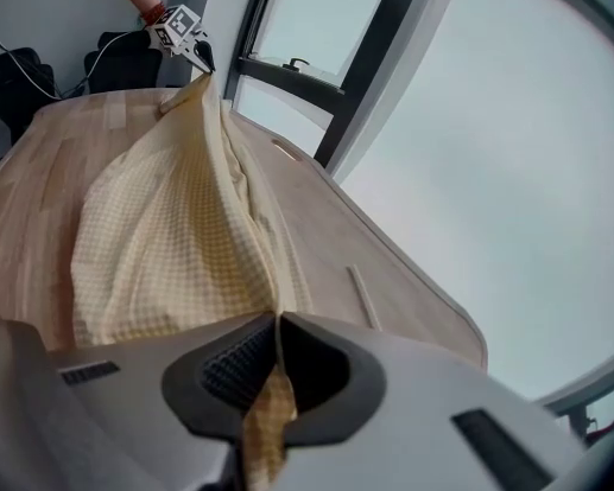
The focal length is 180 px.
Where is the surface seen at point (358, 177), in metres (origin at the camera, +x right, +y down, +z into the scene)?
(0.224, -0.286, 0.726)

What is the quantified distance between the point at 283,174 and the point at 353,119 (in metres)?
0.42

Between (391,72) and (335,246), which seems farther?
(391,72)

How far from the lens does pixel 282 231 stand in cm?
23.6

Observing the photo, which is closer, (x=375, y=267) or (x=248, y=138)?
(x=375, y=267)

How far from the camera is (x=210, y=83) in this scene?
0.874ft

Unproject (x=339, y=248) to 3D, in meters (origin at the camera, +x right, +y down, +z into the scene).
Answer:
(0.049, 0.005, 0.275)

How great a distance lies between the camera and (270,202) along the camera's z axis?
26.1cm

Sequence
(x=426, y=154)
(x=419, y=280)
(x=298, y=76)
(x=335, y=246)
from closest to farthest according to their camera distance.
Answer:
(x=335, y=246) < (x=419, y=280) < (x=426, y=154) < (x=298, y=76)

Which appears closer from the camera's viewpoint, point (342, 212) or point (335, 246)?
point (335, 246)

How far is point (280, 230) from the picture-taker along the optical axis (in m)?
0.24

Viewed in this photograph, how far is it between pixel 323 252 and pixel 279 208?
0.315ft

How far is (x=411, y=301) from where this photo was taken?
274 mm

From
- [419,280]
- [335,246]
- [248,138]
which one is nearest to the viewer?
[335,246]

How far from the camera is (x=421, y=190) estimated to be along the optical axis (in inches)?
23.33

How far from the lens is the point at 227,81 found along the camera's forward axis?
803mm

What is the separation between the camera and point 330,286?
22.6cm

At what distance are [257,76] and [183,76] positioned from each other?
0.52 m

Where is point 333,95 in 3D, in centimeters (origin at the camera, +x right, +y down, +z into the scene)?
(12.2, -57.0, 55.3)

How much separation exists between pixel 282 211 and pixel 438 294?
341 mm

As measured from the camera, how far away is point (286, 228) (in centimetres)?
25.0

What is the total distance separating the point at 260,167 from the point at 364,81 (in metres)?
0.51

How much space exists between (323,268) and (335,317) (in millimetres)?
64
